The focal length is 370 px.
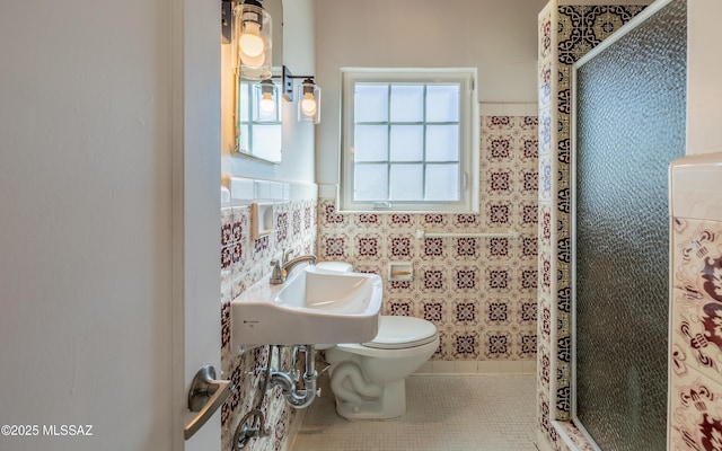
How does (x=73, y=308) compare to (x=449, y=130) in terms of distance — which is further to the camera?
(x=449, y=130)

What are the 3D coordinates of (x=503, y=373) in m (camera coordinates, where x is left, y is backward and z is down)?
(-0.89, -2.29, 0.93)

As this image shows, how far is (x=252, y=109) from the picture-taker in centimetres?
115

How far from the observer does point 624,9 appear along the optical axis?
1398mm

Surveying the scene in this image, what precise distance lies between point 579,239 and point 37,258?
61.1 inches

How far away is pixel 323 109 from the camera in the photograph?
228 cm

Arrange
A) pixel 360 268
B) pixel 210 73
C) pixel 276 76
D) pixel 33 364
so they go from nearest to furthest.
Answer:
pixel 33 364 → pixel 210 73 → pixel 276 76 → pixel 360 268

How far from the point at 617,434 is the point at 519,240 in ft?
4.17

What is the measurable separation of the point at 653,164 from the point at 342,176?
167 cm

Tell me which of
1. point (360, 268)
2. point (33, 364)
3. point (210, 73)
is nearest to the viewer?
point (33, 364)

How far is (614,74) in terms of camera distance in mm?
1181

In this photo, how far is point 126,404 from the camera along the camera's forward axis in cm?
39

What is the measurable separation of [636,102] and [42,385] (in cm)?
141

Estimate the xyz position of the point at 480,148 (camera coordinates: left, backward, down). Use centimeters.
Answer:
(-73, -226, -48)

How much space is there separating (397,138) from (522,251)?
107cm

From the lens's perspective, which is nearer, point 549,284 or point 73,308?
point 73,308

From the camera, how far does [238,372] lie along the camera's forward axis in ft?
3.47

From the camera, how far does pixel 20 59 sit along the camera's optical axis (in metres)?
0.27

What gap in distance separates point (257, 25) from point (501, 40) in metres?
1.81

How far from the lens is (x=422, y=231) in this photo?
2258 millimetres

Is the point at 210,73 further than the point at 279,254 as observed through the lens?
No

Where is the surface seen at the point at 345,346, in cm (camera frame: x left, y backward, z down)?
(7, -172, 57)

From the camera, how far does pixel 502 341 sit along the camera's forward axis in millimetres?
2293
